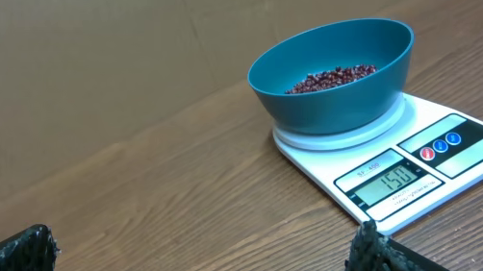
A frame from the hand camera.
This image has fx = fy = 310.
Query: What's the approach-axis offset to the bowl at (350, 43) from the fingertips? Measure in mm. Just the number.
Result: 317
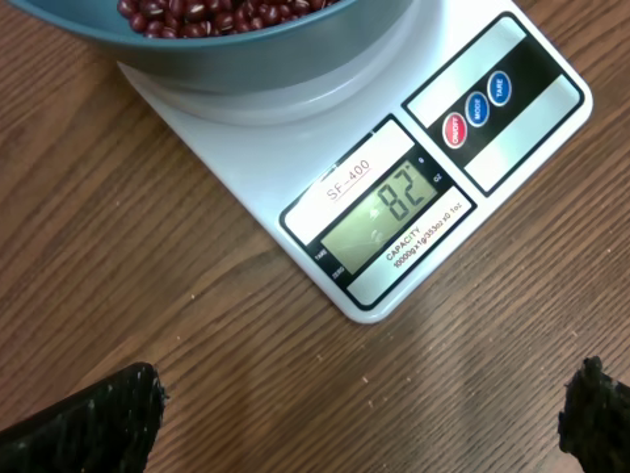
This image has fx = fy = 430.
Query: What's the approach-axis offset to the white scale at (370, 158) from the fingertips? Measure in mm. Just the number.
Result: 108
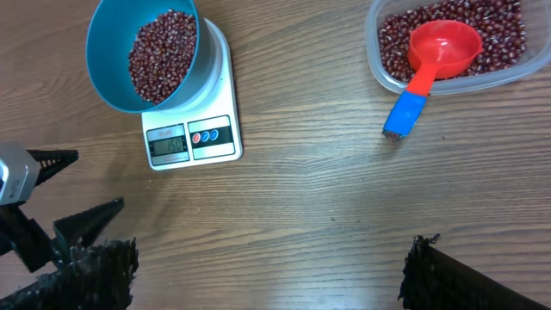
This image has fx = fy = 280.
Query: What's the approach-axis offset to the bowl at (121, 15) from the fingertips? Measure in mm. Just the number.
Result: 334
